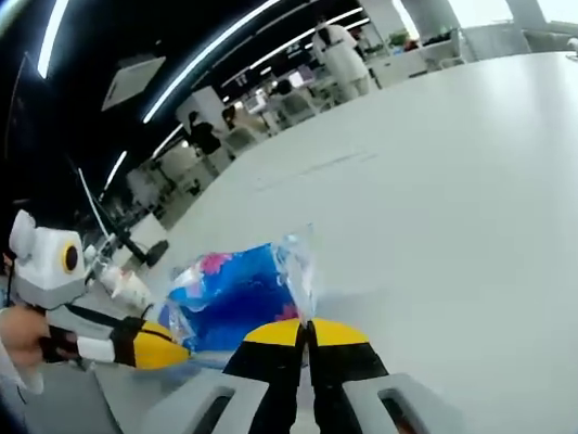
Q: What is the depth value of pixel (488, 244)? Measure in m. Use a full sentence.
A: From where the picture was taken, pixel (488, 244) is about 0.137 m away.
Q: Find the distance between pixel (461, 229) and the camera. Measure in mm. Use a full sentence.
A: Measured from the camera, pixel (461, 229) is 166 mm away.
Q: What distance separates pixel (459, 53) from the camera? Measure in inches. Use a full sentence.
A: Pixel (459, 53) is at a depth of 62.6 in.
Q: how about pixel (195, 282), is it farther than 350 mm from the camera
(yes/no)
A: No
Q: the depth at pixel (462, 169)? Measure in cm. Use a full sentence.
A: Measured from the camera, pixel (462, 169) is 21.7 cm away.
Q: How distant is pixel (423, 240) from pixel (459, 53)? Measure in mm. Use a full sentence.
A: A string stretched from pixel (459, 53) to pixel (423, 240) would measure 3015 mm.
